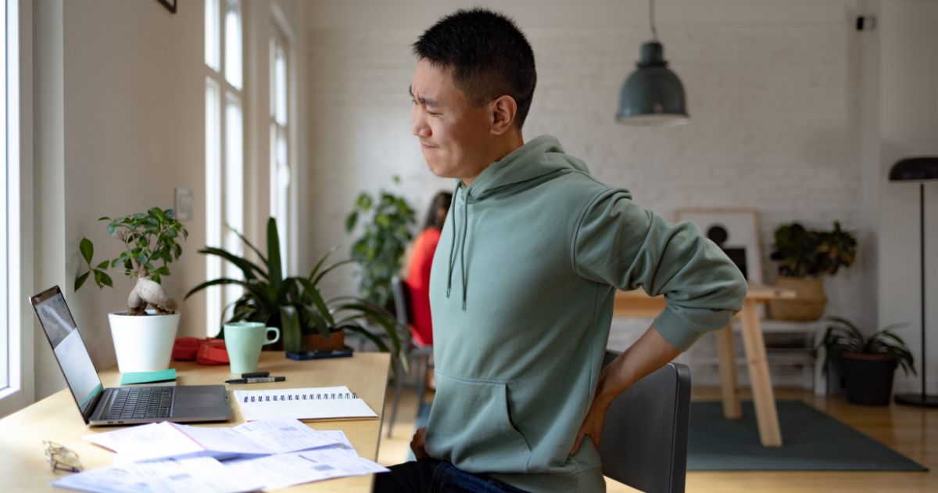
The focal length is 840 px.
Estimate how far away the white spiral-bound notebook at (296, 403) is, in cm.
142.7
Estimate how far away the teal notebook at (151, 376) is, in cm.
167.9
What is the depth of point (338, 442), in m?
1.188
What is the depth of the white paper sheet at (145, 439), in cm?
115.4
